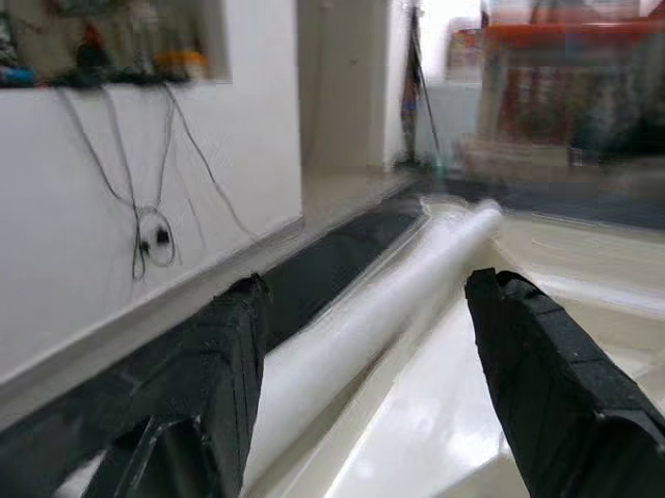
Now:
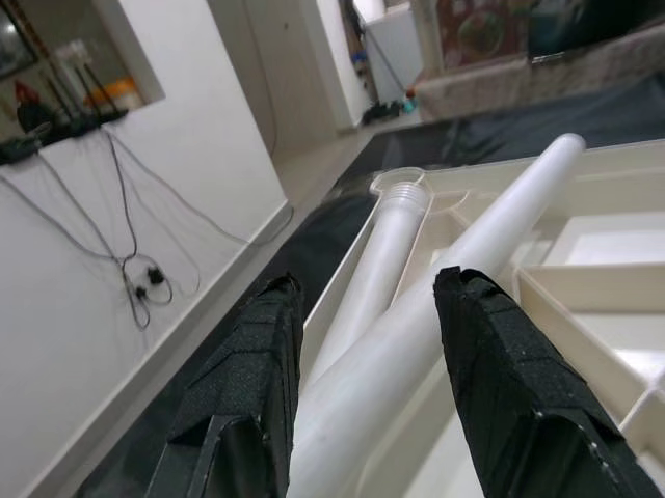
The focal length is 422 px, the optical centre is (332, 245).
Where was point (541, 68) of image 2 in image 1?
[578, 166]
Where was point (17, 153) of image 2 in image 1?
[88, 82]
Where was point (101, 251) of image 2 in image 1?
[125, 196]
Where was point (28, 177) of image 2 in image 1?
[86, 106]
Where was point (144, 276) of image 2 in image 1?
[154, 233]
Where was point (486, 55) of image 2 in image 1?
[534, 139]
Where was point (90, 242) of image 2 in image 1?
[119, 184]
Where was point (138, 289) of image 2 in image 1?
[143, 243]
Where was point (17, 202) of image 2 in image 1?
[70, 125]
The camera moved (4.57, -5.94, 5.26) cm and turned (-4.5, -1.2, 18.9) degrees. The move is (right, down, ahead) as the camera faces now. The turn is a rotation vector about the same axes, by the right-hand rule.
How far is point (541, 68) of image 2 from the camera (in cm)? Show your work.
Match in image 1: (578, 166)
Lens distortion: small
With the camera's turn undone = (578, 166) rotated by (4.5, 1.2, -18.9) degrees = (550, 50)
Disparity in y = 50 − 68 = -18 px
Pixels from centre = 50 − 245 = -195 px
Depth = (focal length × move down − pixels from centre × move ahead) / disparity = (422 × (-5.94) − (-195) × 5.26) / (-18) = (-2506.68 − (-1025.7)) / (-18) = -1480.98 / (-18) = 82.3 cm
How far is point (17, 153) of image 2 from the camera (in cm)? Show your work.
Match in image 1: (88, 82)
Lens distortion: small
With the camera's turn undone = (88, 82) rotated by (4.5, 1.2, -18.9) degrees = (48, 135)
Disparity in x = 48 − 17 = 31 px
Pixels from centre = 48 − 332 = -284 px
Depth = (focal length × move right − pixels from centre × move ahead) / disparity = (422 × 4.57 − (-284) × 5.26) / 31 = (1928.54 − (-1493.84)) / 31 = 3422.38 / 31 = 110.4 cm
